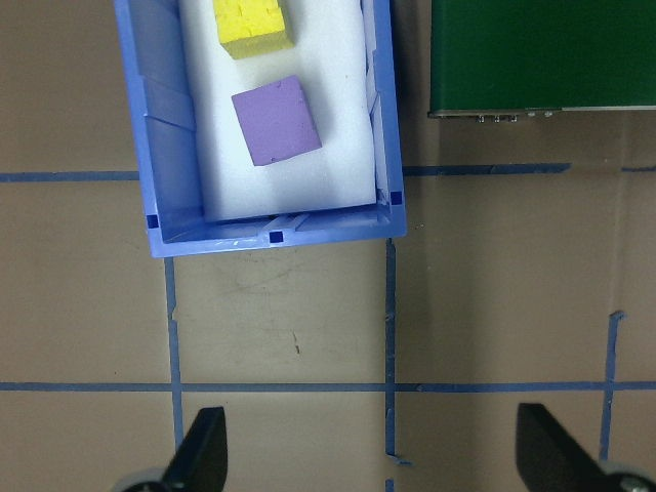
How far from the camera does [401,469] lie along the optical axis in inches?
21.69

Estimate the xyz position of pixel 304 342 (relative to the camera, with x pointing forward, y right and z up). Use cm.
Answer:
(53.2, -3.1, -10.8)

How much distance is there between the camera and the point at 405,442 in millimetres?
545

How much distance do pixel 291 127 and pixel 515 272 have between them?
0.282 metres

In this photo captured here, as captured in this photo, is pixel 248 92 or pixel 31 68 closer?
pixel 248 92

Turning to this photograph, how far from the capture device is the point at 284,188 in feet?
1.531

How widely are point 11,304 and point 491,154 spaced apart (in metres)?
0.557

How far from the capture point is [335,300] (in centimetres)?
52.2

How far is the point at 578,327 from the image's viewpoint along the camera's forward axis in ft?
1.687

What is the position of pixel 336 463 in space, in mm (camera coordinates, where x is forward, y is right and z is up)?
(553, 5, -254)

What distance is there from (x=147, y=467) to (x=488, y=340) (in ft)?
1.403

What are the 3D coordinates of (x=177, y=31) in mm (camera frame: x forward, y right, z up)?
(440, -143, 200)

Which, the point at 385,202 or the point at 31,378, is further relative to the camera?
the point at 31,378

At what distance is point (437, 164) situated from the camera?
49.3 cm

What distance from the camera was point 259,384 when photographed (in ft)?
1.780

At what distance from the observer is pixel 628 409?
20.73 inches

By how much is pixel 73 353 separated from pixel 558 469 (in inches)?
22.16

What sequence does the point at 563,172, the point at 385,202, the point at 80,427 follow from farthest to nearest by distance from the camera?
the point at 80,427
the point at 563,172
the point at 385,202

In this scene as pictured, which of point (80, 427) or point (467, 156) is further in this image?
point (80, 427)

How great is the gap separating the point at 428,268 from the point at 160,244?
10.87 inches

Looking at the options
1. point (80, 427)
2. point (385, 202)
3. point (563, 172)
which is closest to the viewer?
point (385, 202)

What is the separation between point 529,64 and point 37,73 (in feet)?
1.604

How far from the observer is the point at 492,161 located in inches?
19.30
